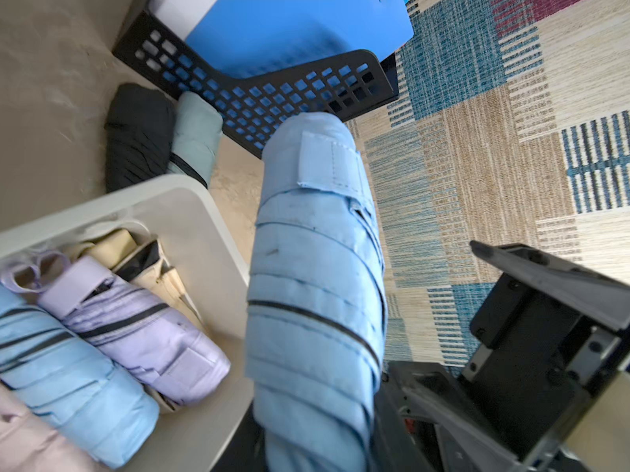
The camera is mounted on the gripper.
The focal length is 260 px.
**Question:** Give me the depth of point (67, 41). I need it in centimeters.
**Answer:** Roughly 29.8cm.

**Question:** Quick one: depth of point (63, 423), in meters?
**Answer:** Roughly 0.187m.

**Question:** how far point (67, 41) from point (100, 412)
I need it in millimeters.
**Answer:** Roughly 360mm.

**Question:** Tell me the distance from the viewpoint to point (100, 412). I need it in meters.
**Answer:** Roughly 0.201m.

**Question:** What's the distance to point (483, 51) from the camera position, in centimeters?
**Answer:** Roughly 53.7cm.

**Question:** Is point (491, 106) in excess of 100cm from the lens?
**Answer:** No.

